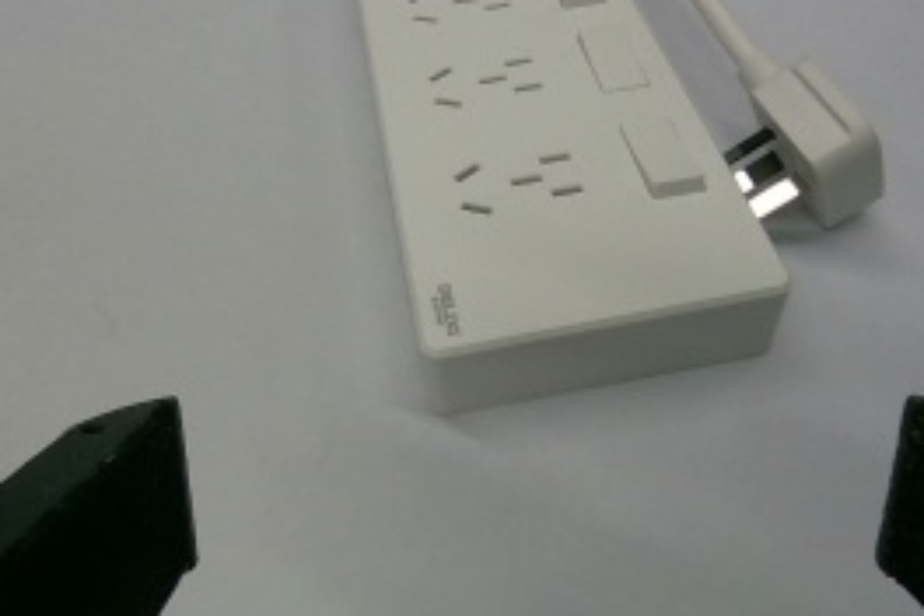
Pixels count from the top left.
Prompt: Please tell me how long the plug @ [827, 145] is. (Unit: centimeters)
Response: 4.2 centimeters

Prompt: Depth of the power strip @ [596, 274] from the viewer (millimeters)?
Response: 176 millimeters

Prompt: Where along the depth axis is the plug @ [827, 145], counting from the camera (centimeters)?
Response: 18.4 centimeters

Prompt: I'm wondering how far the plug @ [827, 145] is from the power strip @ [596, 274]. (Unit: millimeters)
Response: 67 millimeters

